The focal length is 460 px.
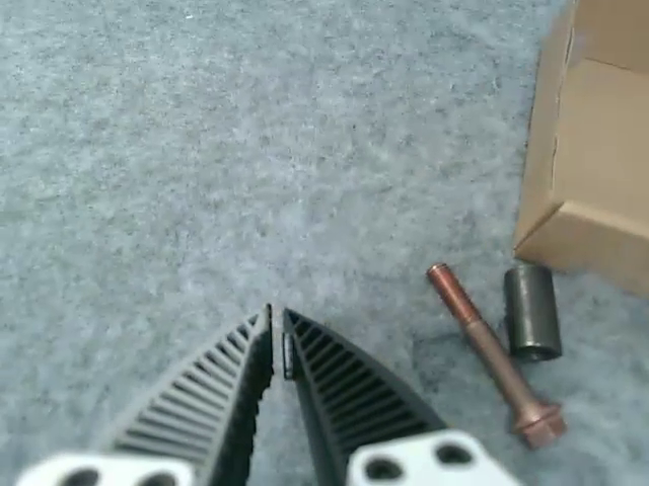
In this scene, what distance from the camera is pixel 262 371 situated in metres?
0.114

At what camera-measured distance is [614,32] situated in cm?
23.5

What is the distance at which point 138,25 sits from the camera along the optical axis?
0.247 meters

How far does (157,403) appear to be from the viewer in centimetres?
9.0

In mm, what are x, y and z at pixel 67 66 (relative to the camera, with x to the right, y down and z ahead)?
(-125, -89, 233)

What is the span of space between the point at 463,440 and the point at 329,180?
0.149m

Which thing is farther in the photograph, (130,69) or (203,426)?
(130,69)

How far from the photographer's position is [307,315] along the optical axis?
18.3 centimetres

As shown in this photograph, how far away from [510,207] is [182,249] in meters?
0.148

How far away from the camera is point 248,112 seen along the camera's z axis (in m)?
0.226

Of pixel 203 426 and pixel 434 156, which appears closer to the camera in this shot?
pixel 203 426

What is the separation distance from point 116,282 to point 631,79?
0.916 feet

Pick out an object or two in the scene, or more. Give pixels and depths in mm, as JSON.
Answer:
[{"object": "bolt", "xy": [492, 354], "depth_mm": 168}]

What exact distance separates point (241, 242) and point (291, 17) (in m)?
0.141

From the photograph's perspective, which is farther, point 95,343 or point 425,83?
point 425,83

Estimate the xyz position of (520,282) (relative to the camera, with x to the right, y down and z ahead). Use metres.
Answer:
(0.080, 0.016, 0.180)

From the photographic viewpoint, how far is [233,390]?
94 millimetres

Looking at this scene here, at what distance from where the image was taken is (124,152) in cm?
21.3
